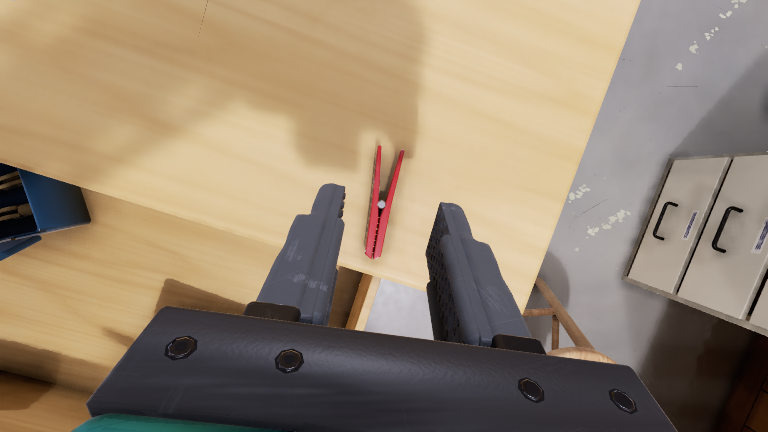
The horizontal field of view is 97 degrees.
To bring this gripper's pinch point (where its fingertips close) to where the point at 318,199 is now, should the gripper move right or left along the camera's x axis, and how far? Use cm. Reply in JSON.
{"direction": "left", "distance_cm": 2.7}

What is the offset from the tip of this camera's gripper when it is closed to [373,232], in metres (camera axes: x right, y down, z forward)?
(-0.008, 0.008, 0.062)

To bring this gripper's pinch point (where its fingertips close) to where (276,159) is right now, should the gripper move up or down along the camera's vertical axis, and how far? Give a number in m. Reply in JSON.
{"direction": "up", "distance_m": 0.038}

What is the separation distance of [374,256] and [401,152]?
6.8 centimetres

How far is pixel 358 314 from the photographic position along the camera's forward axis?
303mm

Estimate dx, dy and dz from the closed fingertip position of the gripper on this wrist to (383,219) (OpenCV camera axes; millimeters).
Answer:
(-2, 0, 61)

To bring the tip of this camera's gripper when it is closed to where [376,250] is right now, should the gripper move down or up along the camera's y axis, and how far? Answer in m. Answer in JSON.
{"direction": "down", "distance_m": 0.020}

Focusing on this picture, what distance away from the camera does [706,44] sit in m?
1.11

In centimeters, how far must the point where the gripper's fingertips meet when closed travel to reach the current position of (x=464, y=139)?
10.0

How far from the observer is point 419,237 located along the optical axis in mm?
227

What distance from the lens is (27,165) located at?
0.21m

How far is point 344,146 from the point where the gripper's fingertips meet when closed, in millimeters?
83

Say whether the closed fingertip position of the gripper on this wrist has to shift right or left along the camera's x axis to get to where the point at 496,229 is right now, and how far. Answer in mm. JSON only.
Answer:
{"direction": "right", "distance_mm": 74}

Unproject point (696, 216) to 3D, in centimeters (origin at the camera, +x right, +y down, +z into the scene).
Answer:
(89.7, 0.1, 97.7)

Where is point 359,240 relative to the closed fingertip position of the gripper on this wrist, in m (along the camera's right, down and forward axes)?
(-0.018, 0.014, 0.071)

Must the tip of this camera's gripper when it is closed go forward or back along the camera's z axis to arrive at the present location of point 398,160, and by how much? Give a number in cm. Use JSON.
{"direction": "forward", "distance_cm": 5.8}

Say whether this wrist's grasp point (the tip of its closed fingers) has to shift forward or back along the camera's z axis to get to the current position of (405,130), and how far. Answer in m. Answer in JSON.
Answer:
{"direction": "forward", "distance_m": 0.065}

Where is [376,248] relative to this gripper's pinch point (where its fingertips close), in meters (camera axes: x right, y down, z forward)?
(-0.006, 0.019, 0.063)
